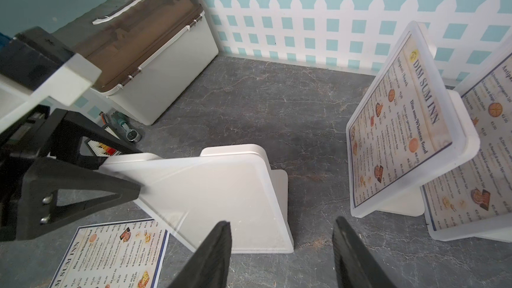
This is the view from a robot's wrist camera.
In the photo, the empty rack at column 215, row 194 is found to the left of the gripper.
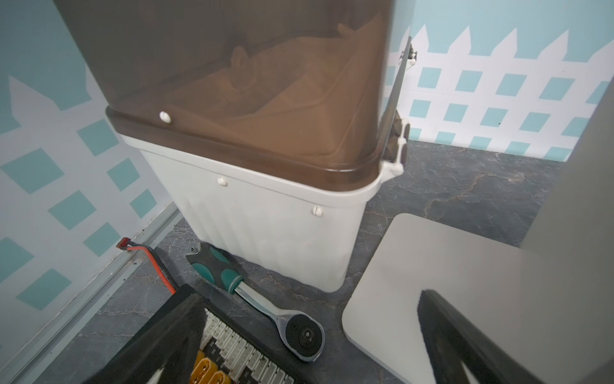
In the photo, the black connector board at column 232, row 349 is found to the left of the gripper.
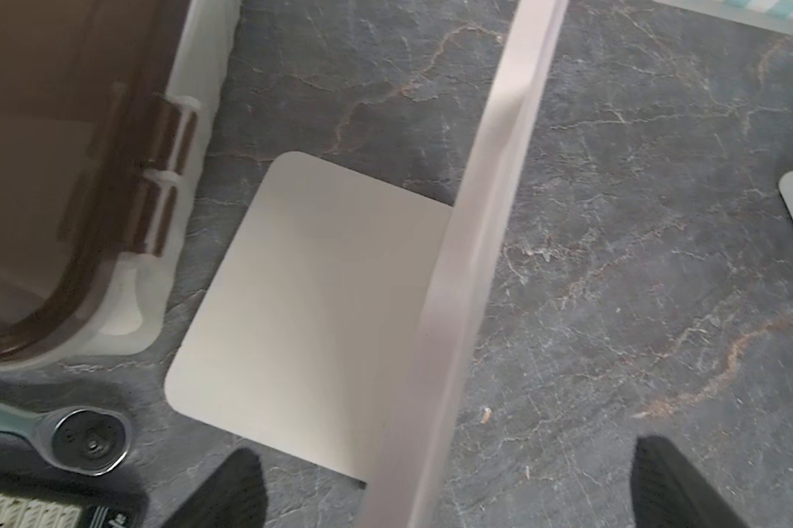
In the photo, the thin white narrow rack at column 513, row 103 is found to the right of the gripper.
